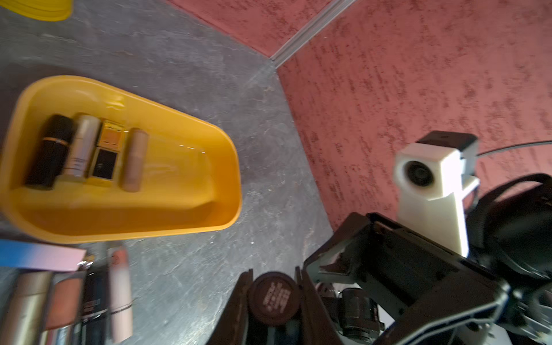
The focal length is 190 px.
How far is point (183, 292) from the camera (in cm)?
28.0
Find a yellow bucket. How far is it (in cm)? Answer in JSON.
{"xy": [188, 197], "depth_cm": 32.6}
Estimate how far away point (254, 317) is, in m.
0.069
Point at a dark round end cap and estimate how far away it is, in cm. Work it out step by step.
Location: (273, 293)
Edges: (255, 280), (292, 317)
Span in pixels = sqrt((292 - 255)**2 + (317 - 280)**2) = 52 px
Real span ~ 1.9 cm
Distance = focal length * real span / span in pixels = 190 * 1.9 / 52 = 6.9 cm
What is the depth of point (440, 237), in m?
0.154
